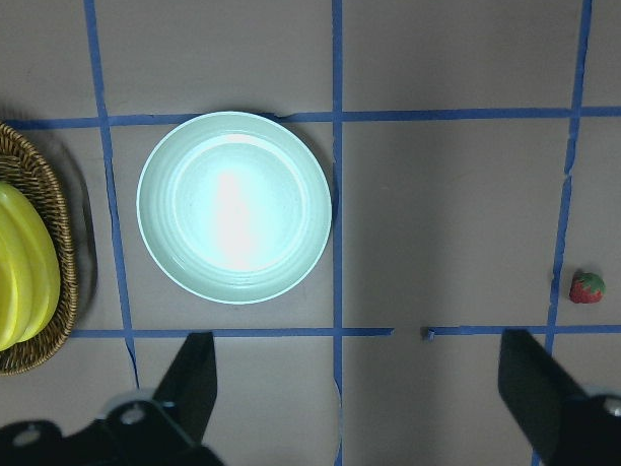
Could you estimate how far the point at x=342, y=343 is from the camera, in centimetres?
Somewhere near 53.5 centimetres.
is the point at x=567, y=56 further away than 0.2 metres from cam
Yes.
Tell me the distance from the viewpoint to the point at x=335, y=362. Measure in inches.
It's about 21.3 inches away.
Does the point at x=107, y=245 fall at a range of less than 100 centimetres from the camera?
Yes.
